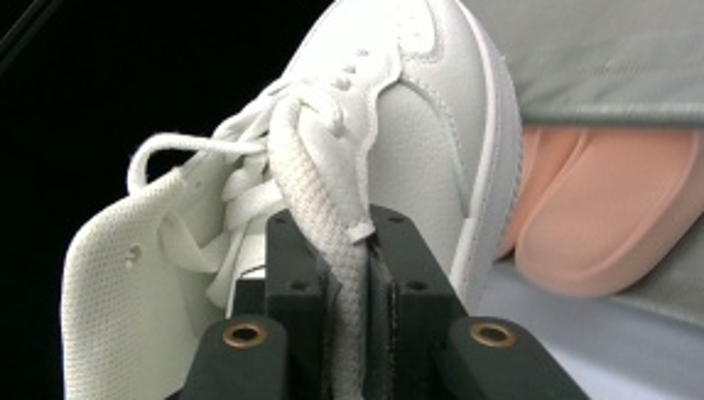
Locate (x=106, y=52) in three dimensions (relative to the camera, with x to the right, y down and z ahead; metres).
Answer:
(-0.510, -0.307, 1.064)

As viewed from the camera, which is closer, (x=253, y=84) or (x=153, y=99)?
(x=153, y=99)

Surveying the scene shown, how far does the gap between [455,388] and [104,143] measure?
45.94 inches

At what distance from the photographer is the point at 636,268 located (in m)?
0.34

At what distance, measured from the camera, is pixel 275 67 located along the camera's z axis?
1.29 metres

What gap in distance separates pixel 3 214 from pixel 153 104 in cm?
38.3

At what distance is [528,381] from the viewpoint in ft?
0.20

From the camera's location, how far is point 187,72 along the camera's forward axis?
3.834ft

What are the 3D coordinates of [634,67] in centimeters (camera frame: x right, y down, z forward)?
(10.5, -5.0, 21.5)

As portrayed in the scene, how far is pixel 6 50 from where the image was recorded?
96.1 centimetres

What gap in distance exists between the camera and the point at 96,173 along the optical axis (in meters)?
1.09

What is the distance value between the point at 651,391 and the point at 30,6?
113.6 centimetres

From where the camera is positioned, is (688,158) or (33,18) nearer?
(688,158)

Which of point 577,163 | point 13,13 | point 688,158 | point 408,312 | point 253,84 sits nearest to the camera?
point 408,312

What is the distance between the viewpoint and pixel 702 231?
13.88 inches

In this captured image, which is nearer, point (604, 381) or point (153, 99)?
point (604, 381)

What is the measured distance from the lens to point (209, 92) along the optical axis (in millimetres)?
1204

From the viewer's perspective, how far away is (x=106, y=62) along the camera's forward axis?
42.00 inches

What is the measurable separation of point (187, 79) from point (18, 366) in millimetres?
725

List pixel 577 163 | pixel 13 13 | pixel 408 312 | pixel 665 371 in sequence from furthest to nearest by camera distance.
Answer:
pixel 13 13, pixel 577 163, pixel 665 371, pixel 408 312

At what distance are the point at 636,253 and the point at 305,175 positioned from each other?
0.31m

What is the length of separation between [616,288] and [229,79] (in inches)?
40.95

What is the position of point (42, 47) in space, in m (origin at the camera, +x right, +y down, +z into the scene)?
(-0.610, -0.302, 0.994)
